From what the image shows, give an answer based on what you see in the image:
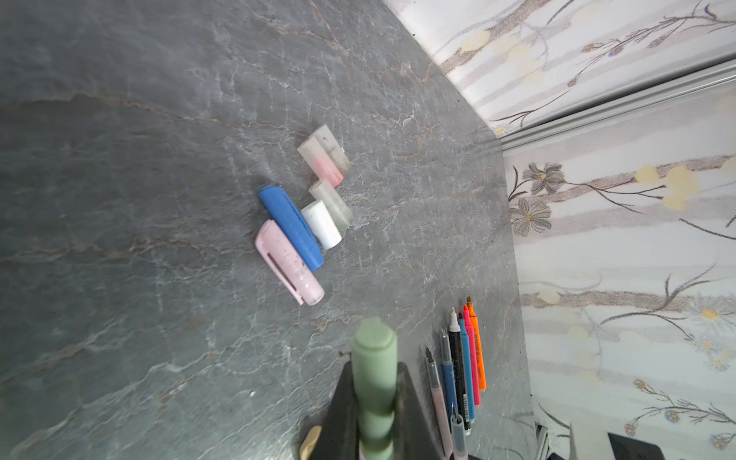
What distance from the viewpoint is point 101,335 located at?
0.100 meters

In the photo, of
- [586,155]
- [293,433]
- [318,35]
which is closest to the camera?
[293,433]

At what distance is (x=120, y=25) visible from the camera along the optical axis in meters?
0.116

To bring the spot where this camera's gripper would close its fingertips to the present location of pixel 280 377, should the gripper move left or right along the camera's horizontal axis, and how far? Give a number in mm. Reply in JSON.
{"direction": "left", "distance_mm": 55}

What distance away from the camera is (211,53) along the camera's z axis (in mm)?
145

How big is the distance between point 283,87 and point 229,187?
81 millimetres

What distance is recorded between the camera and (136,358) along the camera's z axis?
106 mm

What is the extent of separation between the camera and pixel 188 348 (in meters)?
0.120

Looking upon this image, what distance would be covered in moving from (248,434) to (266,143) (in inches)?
6.09

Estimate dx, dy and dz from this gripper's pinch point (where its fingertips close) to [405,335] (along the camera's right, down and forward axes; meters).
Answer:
(0.031, 0.049, 0.156)

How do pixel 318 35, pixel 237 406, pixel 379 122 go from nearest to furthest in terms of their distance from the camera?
pixel 237 406
pixel 318 35
pixel 379 122

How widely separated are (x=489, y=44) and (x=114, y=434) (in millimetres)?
574

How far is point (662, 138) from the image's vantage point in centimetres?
55.5

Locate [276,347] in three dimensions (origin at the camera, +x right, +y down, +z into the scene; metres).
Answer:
(-0.058, 0.066, 0.152)

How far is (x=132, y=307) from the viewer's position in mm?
107

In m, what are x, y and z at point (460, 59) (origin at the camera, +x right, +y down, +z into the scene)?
(0.153, -0.278, 0.455)

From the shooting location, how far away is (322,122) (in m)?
0.203

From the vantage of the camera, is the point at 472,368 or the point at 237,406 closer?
the point at 237,406

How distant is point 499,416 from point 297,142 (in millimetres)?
493

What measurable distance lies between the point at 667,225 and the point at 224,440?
81.9cm

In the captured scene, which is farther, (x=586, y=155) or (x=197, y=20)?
(x=586, y=155)

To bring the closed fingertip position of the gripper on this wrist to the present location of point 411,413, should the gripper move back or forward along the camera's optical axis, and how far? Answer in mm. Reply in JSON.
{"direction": "back", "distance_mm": 26}

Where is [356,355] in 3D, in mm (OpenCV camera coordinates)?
(-5, 31, 68)

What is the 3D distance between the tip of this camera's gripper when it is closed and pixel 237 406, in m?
0.087

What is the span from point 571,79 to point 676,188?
307 millimetres

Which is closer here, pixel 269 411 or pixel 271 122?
pixel 269 411

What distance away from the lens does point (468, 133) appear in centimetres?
47.9
